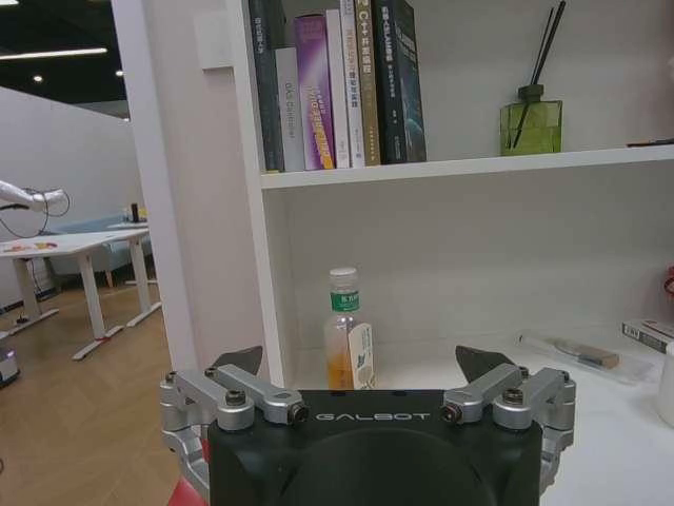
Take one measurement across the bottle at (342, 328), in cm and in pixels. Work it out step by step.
Real size: about 6.5 cm
Edge pixels: (325, 330), (370, 327)
Apparent size = sqrt((370 - 325)^2 + (330 - 327)^2) = 45 px
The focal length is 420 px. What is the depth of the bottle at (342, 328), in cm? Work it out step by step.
Distance from the camera = focal length * real size / apparent size = 420 * 6.5 / 45 = 60.7 cm
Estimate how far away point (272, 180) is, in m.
0.523
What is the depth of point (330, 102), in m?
0.567
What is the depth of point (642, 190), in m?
0.767
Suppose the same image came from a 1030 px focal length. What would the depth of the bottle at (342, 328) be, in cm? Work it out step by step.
Distance from the camera = focal length * real size / apparent size = 1030 * 6.5 / 45 = 148.8 cm
